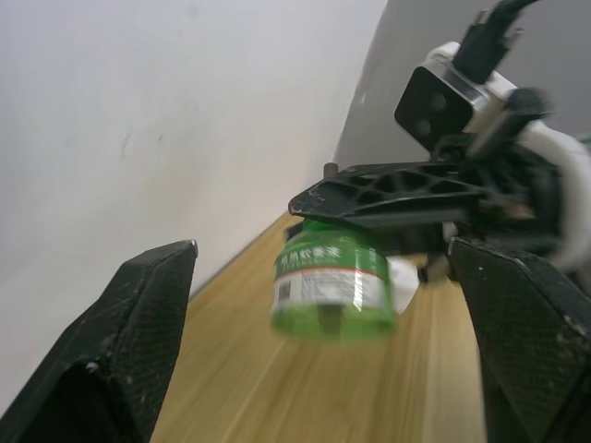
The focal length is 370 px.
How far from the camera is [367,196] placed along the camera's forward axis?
13.0 centimetres

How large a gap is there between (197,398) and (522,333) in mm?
277

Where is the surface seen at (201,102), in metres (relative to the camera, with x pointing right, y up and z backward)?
(-0.065, 0.084, -0.257)

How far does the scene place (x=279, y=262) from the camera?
126 millimetres

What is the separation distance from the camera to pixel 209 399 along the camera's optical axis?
0.952ft

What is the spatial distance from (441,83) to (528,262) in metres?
0.124

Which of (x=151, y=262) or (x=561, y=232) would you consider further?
(x=561, y=232)

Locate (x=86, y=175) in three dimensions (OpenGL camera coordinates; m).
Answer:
(-0.109, 0.024, -0.190)

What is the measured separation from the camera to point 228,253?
41.2cm

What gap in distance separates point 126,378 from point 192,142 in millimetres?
225

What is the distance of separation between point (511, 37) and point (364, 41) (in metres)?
0.475

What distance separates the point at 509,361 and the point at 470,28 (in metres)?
0.149

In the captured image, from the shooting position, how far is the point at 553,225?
13.6 centimetres

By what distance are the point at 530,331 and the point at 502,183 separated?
8.4cm

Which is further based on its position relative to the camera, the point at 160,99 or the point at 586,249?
the point at 160,99

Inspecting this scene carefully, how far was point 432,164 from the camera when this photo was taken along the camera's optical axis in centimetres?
14.0

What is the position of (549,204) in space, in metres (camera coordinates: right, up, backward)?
(0.096, 0.007, -0.135)

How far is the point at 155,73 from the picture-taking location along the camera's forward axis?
0.680ft

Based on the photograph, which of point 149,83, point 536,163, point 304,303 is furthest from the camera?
point 149,83

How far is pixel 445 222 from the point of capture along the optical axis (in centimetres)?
12.9

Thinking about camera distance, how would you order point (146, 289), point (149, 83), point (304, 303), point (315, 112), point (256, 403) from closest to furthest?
point (146, 289), point (304, 303), point (149, 83), point (256, 403), point (315, 112)

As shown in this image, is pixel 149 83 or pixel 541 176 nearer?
pixel 541 176

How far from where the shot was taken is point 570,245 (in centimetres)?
13.6
